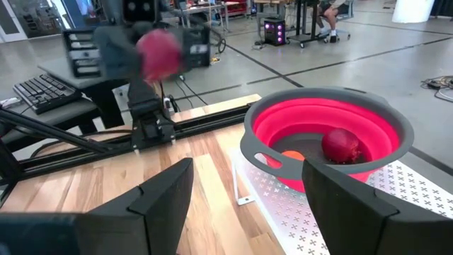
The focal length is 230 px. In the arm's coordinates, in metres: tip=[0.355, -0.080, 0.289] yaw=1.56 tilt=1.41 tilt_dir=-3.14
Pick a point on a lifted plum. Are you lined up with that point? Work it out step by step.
Lifted plum: pixel (158, 54)
Where the gripper would land if lowered vertically: below the picture
Gap right in the picture: about -0.083 m
Gap up in the picture: about 0.172 m
Picture right, in the arm's axes = (cos(yaw), sin(yaw)) = (cos(1.56), sin(1.56)) = (0.011, 1.000)
Picture up, in the arm's axes = (-sin(yaw), cos(yaw)) = (-1.000, 0.011)
Move = gap right * picture right + gap up * picture up = -0.083 * (0.011, 1.000) + 0.172 * (-1.000, 0.011) = (-0.173, -0.081) m
Goal = tip + move = (0.355, -0.080) + (-0.173, -0.081) = (0.182, -0.161) m
Distance to move = sqrt((-0.173)^2 + (-0.081)^2) = 0.191 m
Lined up (within 0.02 m)? 0.191 >= 0.02, so no
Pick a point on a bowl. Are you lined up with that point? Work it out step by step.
Bowl: pixel (332, 127)
Where the gripper would land if lowered vertically: below the picture
Gap right in the picture: about 0.150 m
Gap up in the picture: about 0.240 m
Picture right, in the arm's axes = (cos(yaw), sin(yaw)) = (cos(1.56), sin(1.56)) = (0.011, 1.000)
Picture up, in the arm's axes = (-sin(yaw), cos(yaw)) = (-1.000, 0.011)
Move = gap right * picture right + gap up * picture up = 0.150 * (0.011, 1.000) + 0.240 * (-1.000, 0.011) = (-0.238, 0.153) m
Goal = tip + move = (0.355, -0.080) + (-0.238, 0.153) = (0.117, 0.073) m
Distance to move = sqrt((-0.238)^2 + 0.153^2) = 0.283 m
Lined up (within 0.02 m)? 0.283 >= 0.02, so no
